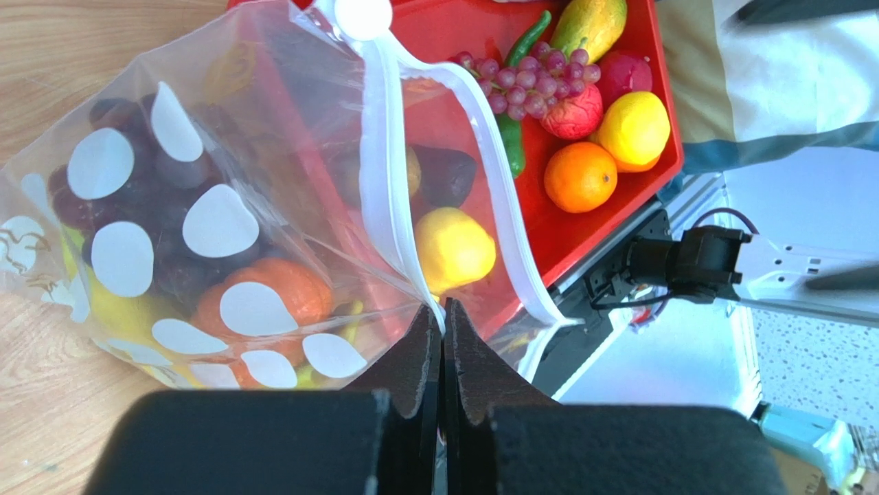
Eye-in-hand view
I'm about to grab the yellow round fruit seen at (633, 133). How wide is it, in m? 0.069
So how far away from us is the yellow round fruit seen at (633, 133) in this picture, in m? 0.440
